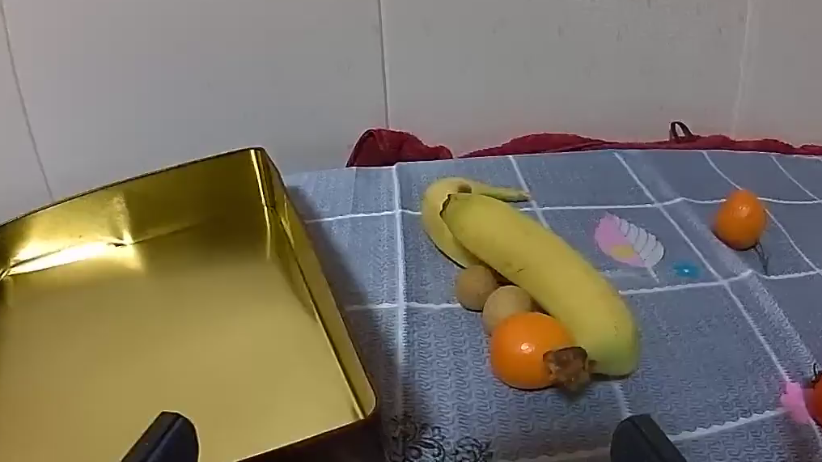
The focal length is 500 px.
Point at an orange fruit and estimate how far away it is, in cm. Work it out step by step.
Position in the image: (521, 341)
Opposite edges: (507, 384), (545, 315)
Size in pixels = sqrt((545 - 507)^2 + (384 - 315)^2) = 79 px
True size ≈ 3.5 cm
Distance from the camera = focal length * true size / size in pixels = 500 * 3.5 / 79 = 22.2 cm
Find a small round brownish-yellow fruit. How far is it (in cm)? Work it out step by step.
Position in the image: (508, 302)
Opposite edges: (482, 318), (527, 292)
Size in pixels = sqrt((527 - 482)^2 + (318 - 292)^2) = 52 px
True size ≈ 2.6 cm
Distance from the camera = focal length * true size / size in pixels = 500 * 2.6 / 52 = 25.0 cm
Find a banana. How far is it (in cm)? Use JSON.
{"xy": [503, 235], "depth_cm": 24.8}
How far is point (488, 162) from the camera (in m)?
0.424
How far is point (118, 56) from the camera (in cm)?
38.2
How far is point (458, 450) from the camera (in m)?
0.193
